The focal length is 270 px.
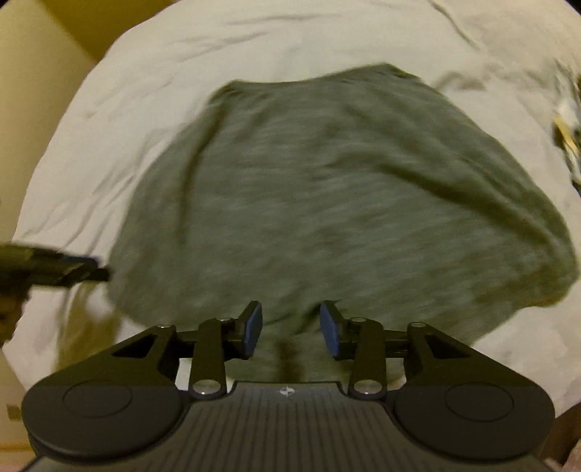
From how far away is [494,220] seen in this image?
17.3cm

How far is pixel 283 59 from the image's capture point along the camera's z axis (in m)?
0.353

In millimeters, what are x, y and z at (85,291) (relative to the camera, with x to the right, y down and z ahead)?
(-289, 67, 297)

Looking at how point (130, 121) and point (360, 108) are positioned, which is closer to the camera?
point (360, 108)

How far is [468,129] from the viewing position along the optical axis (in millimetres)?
204

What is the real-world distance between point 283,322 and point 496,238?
19.0 centimetres

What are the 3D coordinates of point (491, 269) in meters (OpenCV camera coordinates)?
(0.161, 0.020, 0.164)

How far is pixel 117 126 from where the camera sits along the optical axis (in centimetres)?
42.0

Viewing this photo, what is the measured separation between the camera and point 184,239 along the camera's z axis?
262 millimetres

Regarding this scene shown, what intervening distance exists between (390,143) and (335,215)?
98mm

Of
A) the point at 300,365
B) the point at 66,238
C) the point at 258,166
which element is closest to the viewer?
the point at 300,365

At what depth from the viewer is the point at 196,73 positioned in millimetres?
402

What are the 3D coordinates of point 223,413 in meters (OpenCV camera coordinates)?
(-0.013, 0.035, 0.047)

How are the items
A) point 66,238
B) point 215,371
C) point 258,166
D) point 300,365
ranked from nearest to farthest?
point 215,371 < point 300,365 < point 258,166 < point 66,238

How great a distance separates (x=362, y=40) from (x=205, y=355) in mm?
466

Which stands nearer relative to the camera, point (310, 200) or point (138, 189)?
point (310, 200)

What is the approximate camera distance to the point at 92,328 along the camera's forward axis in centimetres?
27.4

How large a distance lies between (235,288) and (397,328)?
0.138 meters

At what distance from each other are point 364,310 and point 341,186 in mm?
111

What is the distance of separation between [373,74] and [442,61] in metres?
0.122

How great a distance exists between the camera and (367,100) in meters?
0.272

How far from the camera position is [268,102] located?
12.16 inches

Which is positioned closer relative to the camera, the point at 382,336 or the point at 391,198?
the point at 382,336
